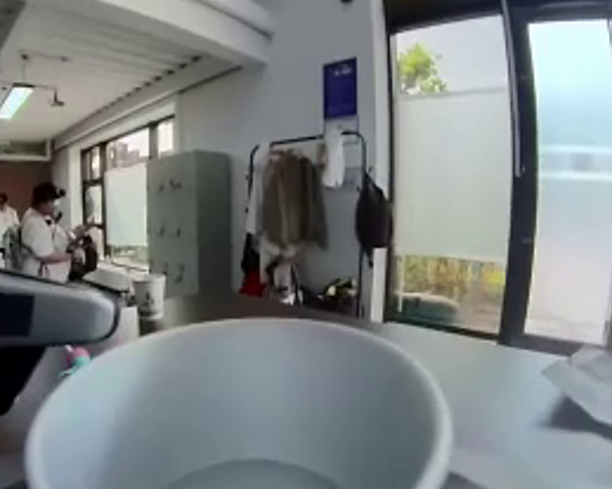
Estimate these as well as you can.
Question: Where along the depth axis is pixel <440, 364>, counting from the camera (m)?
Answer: About 0.512 metres

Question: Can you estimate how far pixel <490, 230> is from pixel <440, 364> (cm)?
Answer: About 226.2 centimetres

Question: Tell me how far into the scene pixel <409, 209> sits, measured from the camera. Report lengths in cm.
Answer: About 279.1 centimetres

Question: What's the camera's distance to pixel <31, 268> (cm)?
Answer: About 222.8 centimetres

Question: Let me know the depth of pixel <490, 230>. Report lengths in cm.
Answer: About 246.1 centimetres

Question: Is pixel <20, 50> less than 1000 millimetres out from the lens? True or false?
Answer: False

